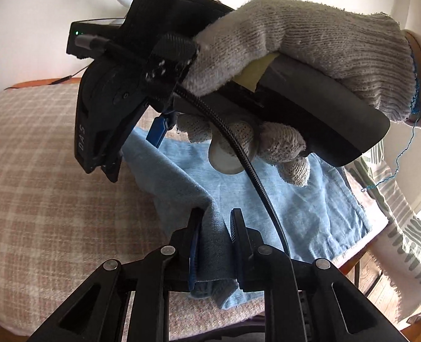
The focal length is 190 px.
Query: What's the camera's distance to pixel column 118, row 226 (millimetres)? Answer in a sentence.
Result: That's 176 mm.
Query: Of the two, pixel column 268, row 176 and pixel column 298, row 81, which one is farther back? Answer in a sentence.
Result: Pixel column 268, row 176 is the farther one.
Query: How much distance separates the camera from pixel column 205, row 319 (millimetres)? Tell me briefly.
Result: Maybe 133 mm.
Query: Quick one: depth of pixel column 174, row 269 (millimetres)? Tell me briefly.
Result: Somewhere near 73 mm.
Query: From this vantage point, how far off is pixel column 170, row 125 (millimetres)? Answer in a sentence.
Result: It's roughly 206 mm from the lens.
Query: Judge whether pixel column 143, row 153 lies more than 300 mm away from the camera.
Result: Nope
